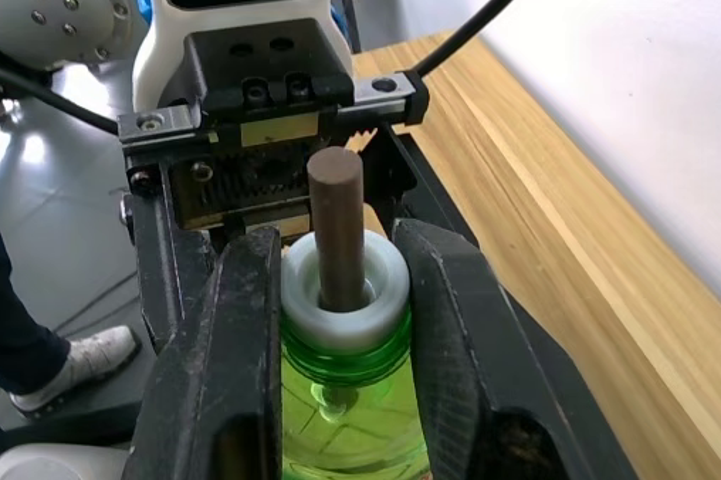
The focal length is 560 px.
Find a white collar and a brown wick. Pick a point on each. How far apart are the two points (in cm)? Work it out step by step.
White collar: at (345, 331), depth: about 8.1 cm
Brown wick: at (338, 229), depth: about 7.7 cm
Difference across the image: about 1.5 cm
Depth difference = 8.1 - 7.7 = 0.4 cm
Straight-line distance = sqrt(difference across the image^2 + depth difference^2) = sqrt(1.5^2 + 0.4^2) = 1.6 cm
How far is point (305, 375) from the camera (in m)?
0.089
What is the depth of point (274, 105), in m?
0.126
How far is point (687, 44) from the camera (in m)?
0.298
